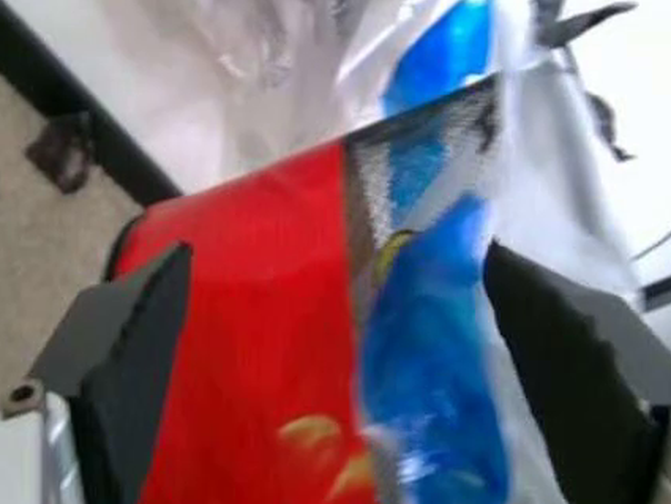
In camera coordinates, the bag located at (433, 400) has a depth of 19.6 centimetres.
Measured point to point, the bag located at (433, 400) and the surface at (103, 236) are 44.7 centimetres apart.
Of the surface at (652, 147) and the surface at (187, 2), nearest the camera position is the surface at (187, 2).
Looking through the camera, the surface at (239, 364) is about 24.0 centimetres away.
